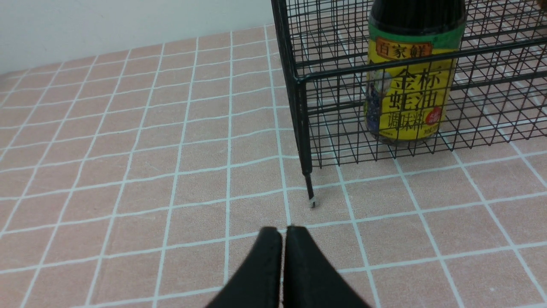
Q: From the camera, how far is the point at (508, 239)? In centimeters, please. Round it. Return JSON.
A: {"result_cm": 29}
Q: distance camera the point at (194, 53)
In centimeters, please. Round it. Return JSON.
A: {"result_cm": 56}
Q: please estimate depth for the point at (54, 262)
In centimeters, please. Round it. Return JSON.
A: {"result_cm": 32}
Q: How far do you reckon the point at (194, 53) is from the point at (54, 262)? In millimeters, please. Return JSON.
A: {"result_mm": 346}
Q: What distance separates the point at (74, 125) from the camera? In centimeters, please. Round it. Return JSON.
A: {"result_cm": 47}
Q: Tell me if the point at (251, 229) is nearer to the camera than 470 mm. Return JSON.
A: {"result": true}
